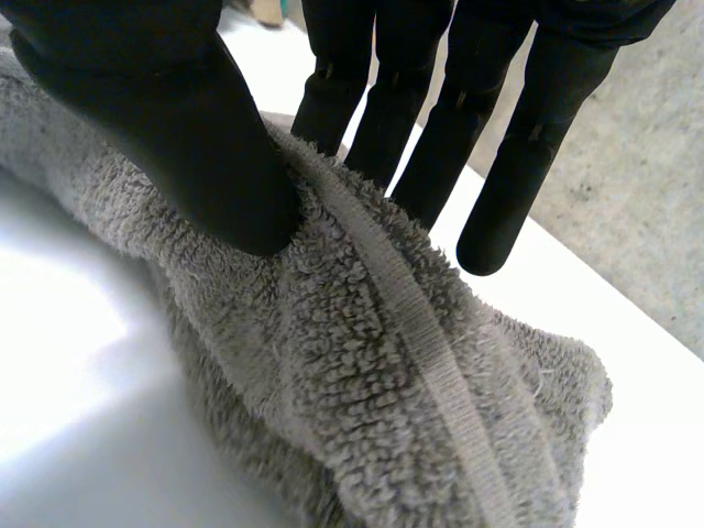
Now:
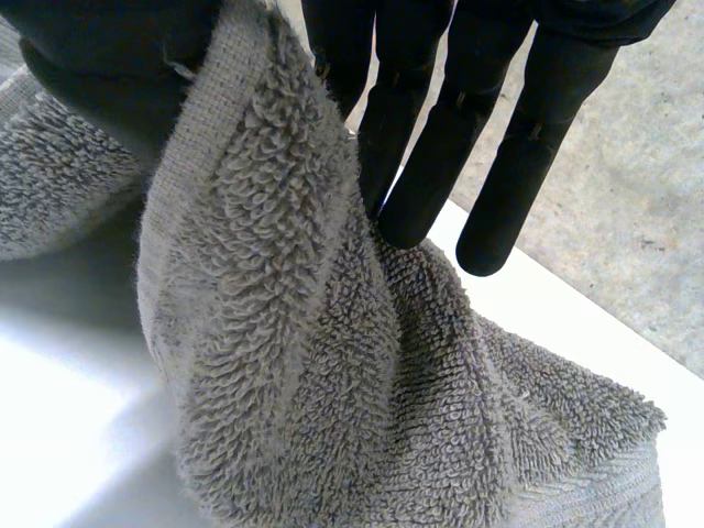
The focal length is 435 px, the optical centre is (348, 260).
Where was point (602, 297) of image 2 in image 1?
[685, 332]
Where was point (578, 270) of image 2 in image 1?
[659, 298]
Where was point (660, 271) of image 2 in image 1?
out of view
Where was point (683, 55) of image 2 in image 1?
out of view
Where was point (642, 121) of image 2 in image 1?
out of view
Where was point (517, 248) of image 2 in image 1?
[590, 267]
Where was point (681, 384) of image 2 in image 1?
out of view
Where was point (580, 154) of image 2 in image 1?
[679, 169]
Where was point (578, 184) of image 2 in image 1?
[671, 203]
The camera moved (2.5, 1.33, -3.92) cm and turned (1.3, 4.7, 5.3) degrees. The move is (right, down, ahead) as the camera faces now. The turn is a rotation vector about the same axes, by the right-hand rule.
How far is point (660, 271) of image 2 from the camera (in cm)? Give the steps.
In image 1: out of view, so can't triangulate
Depth by eye ~ 57.2 cm
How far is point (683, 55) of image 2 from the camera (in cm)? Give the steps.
In image 1: out of view, so can't triangulate
Depth by eye ~ 51.3 cm
